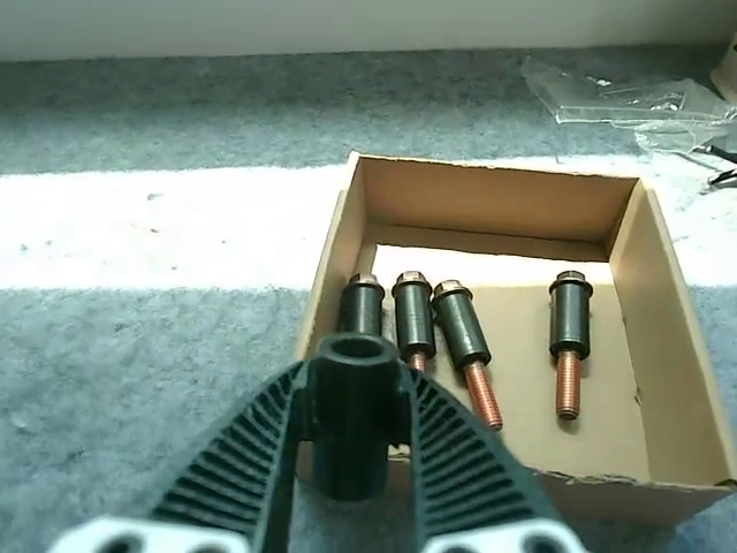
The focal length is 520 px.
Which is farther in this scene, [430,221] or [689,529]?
[430,221]

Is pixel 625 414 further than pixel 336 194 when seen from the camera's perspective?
No

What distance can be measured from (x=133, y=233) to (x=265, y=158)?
3.81 inches

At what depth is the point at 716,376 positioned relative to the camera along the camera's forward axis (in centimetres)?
24.4

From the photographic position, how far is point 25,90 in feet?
1.315

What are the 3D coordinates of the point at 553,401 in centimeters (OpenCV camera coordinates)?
(7.7, 5.6, 23.5)

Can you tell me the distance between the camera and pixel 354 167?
259mm

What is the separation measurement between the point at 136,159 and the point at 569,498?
1.057 feet

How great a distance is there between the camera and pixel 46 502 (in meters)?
0.208

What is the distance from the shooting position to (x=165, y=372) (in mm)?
246

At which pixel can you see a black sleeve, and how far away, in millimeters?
(348, 442), 111 millimeters

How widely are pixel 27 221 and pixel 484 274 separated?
0.270 meters

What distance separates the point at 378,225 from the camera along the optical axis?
30.5cm

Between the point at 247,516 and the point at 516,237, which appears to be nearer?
the point at 247,516

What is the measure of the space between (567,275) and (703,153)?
0.174m

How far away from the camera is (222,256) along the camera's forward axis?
0.292m

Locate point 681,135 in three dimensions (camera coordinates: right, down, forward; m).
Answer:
(0.199, -0.094, 0.348)

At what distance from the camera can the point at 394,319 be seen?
0.858 ft
